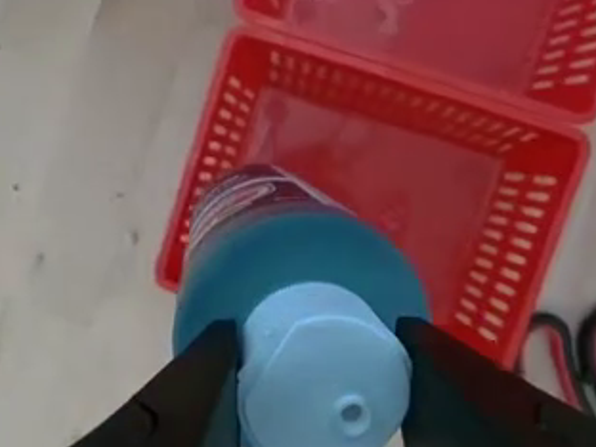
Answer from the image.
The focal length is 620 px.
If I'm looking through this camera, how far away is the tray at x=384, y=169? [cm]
31.2 cm.

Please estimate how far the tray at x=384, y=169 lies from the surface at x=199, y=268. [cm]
20.2 cm.

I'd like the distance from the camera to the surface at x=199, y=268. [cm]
12.3 cm.

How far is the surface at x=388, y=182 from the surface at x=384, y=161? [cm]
1.1 cm.

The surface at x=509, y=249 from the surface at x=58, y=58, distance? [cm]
23.8 cm.

